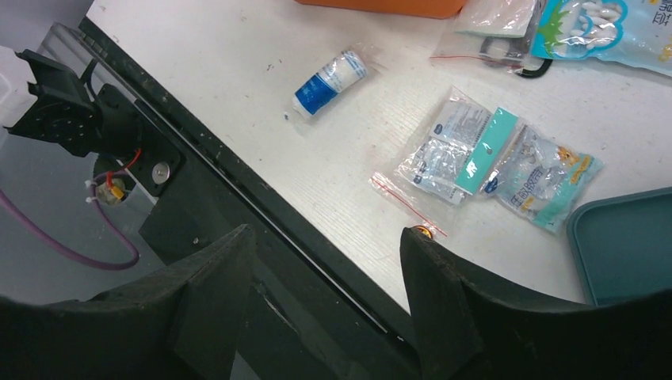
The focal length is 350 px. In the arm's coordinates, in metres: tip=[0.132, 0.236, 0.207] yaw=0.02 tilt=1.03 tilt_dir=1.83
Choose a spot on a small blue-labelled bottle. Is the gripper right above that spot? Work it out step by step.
Small blue-labelled bottle: at (329, 81)
Where the gripper would land: (406, 230)
Gap right in the image ≈ -0.070 m
Gap up in the image ≈ 0.152 m
Image right, in the arm's axes = (cos(yaw), sin(yaw)) = (cos(0.02), sin(0.02)) = (1.000, 0.020)
Image up, in the arm's axes = (-sin(yaw), cos(yaw)) = (-0.020, 1.000)
Move = gap right × image right + gap up × image up = -0.070 × (1.000, 0.020) + 0.152 × (-0.020, 1.000) = (-0.073, 0.151) m
Target = tip + move = (0.132, 0.236) + (-0.073, 0.151) = (0.059, 0.387) m
Length of the move = √((-0.073)² + 0.151²) = 0.168 m
Lined up (within 0.02 m)? 0.168 ≥ 0.02, so no
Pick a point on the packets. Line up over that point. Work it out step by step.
Packets: at (490, 162)
Where the gripper would land: (406, 230)
Gap right in the image ≈ 0.078 m
Gap up in the image ≈ 0.057 m
Image right, in the arm's axes = (cos(yaw), sin(yaw)) = (cos(0.02), sin(0.02)) = (1.000, 0.020)
Image up, in the arm's axes = (-sin(yaw), cos(yaw)) = (-0.020, 1.000)
Move = gap right × image right + gap up × image up = 0.078 × (1.000, 0.020) + 0.057 × (-0.020, 1.000) = (0.077, 0.059) m
Target = tip + move = (0.132, 0.236) + (0.077, 0.059) = (0.209, 0.295) m
Length of the move = √(0.077² + 0.059²) = 0.097 m
Lined up before moving (within 0.02 m)? 0.097 ≥ 0.02, so no
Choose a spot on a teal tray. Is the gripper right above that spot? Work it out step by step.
Teal tray: at (626, 245)
Where the gripper would land: (406, 230)
Gap right in the image ≈ 0.177 m
Gap up in the image ≈ -0.014 m
Image right, in the arm's axes = (cos(yaw), sin(yaw)) = (cos(0.02), sin(0.02)) = (1.000, 0.020)
Image up, in the arm's axes = (-sin(yaw), cos(yaw)) = (-0.020, 1.000)
Move = gap right × image right + gap up × image up = 0.177 × (1.000, 0.020) + (-0.014) × (-0.020, 1.000) = (0.177, -0.010) m
Target = tip + move = (0.132, 0.236) + (0.177, -0.010) = (0.309, 0.226) m
Length of the move = √(0.177² + (-0.010)²) = 0.177 m
Lined up (within 0.02 m)? 0.177 ≥ 0.02, so no
